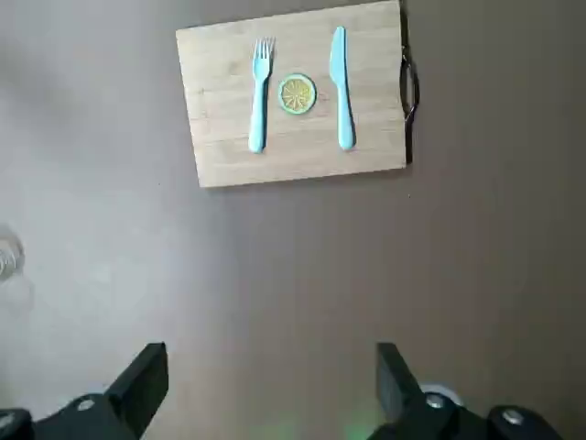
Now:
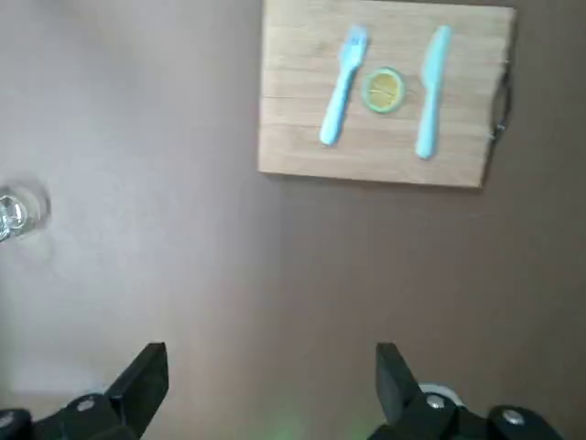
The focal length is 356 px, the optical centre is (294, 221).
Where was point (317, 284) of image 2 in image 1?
[276, 284]
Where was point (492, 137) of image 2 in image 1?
[405, 119]
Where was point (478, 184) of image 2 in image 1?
[404, 165]
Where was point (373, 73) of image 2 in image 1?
[284, 81]
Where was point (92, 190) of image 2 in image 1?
[58, 230]
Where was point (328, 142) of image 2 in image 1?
[257, 150]
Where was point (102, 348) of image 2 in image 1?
[92, 377]
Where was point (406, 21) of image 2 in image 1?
[304, 29]
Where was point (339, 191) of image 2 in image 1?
[277, 193]
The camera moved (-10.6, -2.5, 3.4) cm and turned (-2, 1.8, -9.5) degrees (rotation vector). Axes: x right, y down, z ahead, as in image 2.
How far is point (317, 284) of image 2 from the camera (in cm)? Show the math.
Same point in image 1: (276, 284)
Lens distortion: small
Without the rotation = (276, 284) rotated by (2, -1.8, 9.5) degrees = (256, 267)
Disparity in x = 256 - 317 = -61 px
Pixels from centre = 256 - 294 = -38 px
Depth = (focal length * move right - pixels from centre * move ahead) / disparity = (356 * (-10.6) - (-38) * 3.4) / (-61) = (-3773.6 - (-129.2)) / (-61) = -3644.4 / (-61) = 59.7 cm
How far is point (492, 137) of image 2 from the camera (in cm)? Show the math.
Same point in image 1: (405, 119)
Lens distortion: small
Without the rotation = (405, 119) rotated by (2, -1.8, 9.5) degrees = (410, 125)
Disparity in x = 410 - 492 = -82 px
Pixels from centre = 410 - 294 = 116 px
Depth = (focal length * move right - pixels from centre * move ahead) / disparity = (356 * (-10.6) - 116 * 3.4) / (-82) = (-3773.6 - 394.4) / (-82) = -4168 / (-82) = 50.8 cm
